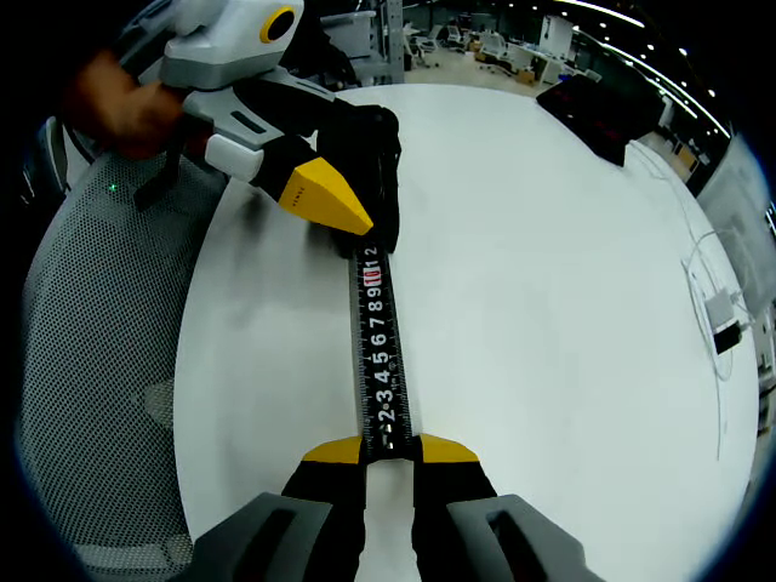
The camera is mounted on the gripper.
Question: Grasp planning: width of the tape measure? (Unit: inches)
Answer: 0.9 inches

